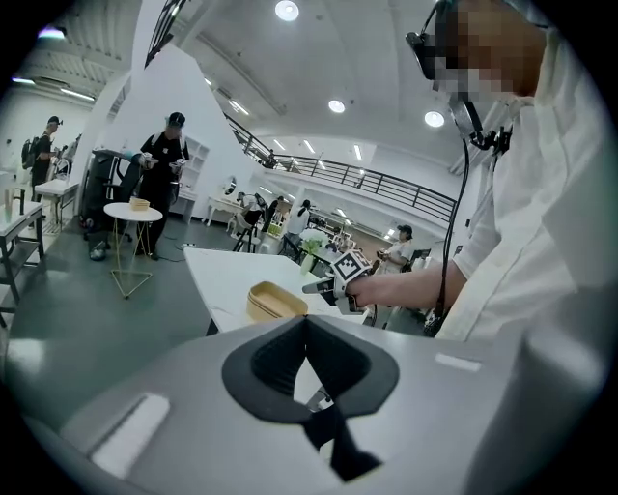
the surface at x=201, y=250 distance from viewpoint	59.9cm
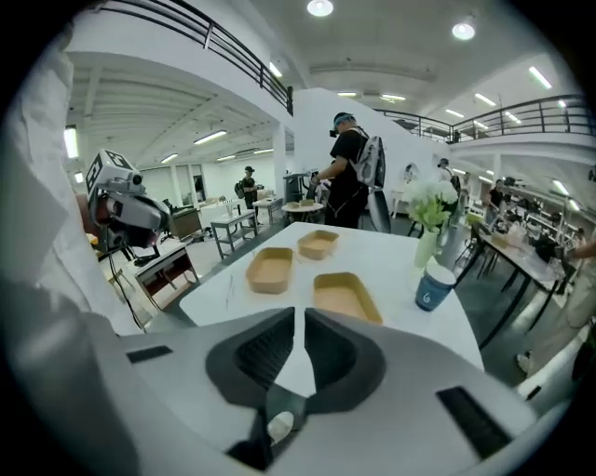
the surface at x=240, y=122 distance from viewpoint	280.0cm
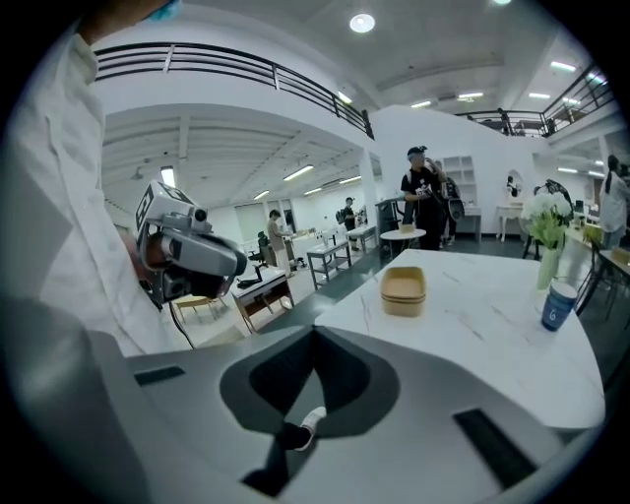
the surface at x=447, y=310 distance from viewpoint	29.3cm
